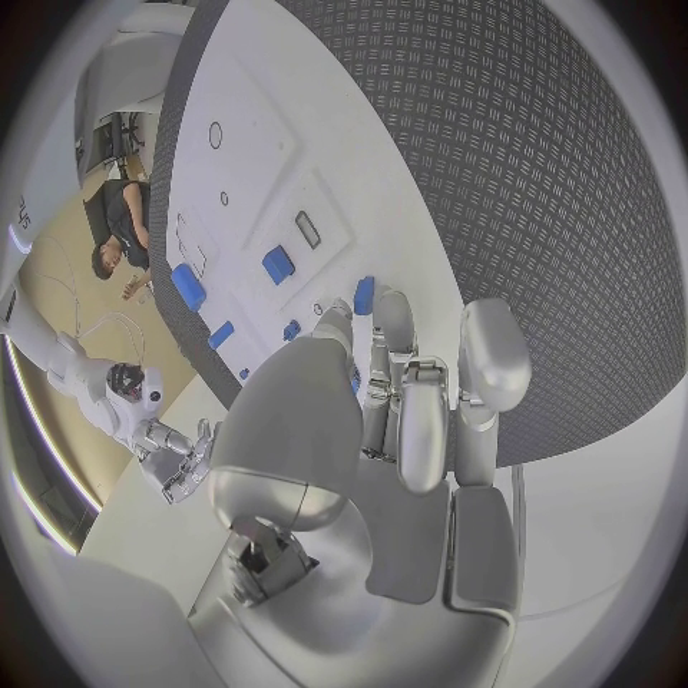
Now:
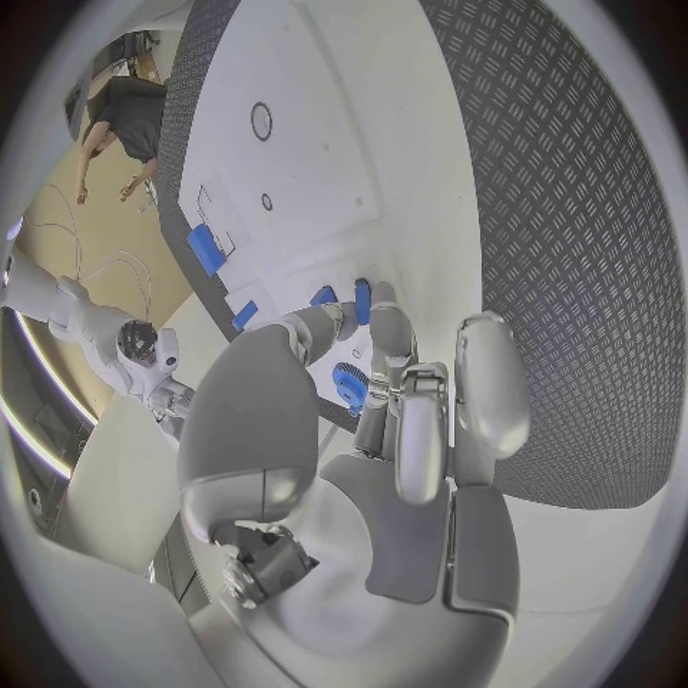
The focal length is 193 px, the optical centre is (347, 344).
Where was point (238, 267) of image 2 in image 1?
[214, 292]
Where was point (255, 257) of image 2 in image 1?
[224, 267]
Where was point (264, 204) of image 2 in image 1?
[222, 201]
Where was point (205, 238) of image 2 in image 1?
[185, 273]
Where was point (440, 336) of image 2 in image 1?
[390, 231]
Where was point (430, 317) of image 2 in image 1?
[371, 215]
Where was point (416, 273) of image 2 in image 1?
[341, 176]
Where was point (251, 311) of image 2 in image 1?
[228, 331]
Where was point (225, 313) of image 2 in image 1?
[216, 368]
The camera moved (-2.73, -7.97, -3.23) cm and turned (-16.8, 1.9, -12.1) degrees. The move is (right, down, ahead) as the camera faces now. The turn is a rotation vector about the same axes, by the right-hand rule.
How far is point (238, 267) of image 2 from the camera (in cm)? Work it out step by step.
In image 1: (214, 292)
Lens distortion: too large to triangulate
Estimated depth ≈ 23.0 cm
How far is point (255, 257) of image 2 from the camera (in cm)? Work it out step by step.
In image 1: (224, 267)
Lens distortion: too large to triangulate
Estimated depth ≈ 19.2 cm
